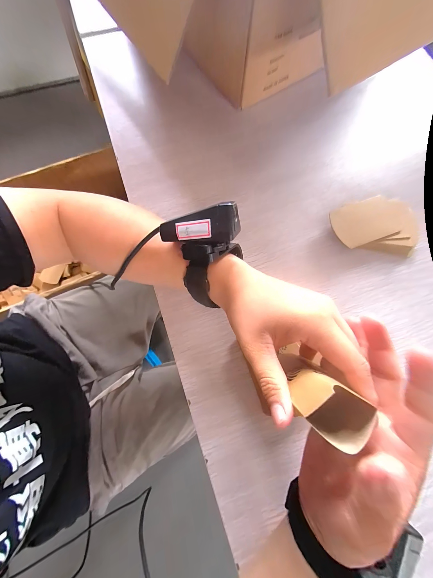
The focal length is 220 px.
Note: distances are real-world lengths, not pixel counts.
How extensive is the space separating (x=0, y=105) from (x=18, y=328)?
1837 millimetres

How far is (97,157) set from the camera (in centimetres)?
66.1

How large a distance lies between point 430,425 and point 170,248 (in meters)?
0.235

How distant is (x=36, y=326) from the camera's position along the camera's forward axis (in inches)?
16.84

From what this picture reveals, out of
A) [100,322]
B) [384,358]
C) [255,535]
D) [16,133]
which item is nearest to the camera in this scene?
[384,358]

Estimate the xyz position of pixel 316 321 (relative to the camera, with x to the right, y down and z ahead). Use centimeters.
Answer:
(7.1, 2.3, 15.4)

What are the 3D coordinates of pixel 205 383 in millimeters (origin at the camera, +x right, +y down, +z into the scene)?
(-13, 113, 260)

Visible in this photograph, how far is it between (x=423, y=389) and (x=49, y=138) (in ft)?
7.435

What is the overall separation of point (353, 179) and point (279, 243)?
17.1cm

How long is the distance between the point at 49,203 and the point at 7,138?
6.528 feet

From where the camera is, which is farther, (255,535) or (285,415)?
(255,535)

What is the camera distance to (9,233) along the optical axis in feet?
0.711

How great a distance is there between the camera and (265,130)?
358mm

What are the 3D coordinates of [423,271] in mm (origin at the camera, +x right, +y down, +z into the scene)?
(290, -25, 304)

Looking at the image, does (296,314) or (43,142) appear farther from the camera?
(43,142)

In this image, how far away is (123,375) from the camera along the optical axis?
1.525ft

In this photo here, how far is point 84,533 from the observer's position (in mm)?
474

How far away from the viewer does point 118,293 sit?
1.537 feet

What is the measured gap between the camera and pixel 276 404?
151mm

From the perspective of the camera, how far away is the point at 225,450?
247 mm

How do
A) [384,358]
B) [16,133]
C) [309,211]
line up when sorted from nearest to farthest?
[384,358]
[309,211]
[16,133]

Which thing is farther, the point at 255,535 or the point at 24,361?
the point at 24,361

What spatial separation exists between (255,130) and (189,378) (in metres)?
0.389
